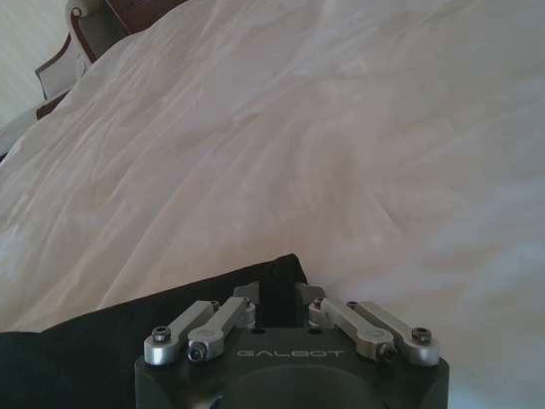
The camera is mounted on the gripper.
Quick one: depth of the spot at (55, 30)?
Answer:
Roughly 10.5 ft
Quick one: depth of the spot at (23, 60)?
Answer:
Roughly 11.0 ft
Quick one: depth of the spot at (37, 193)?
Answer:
Roughly 2.0 ft
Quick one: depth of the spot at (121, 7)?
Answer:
Roughly 8.9 ft
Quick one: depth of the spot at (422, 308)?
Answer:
Roughly 0.6 ft
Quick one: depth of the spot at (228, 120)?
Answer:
Roughly 1.5 ft
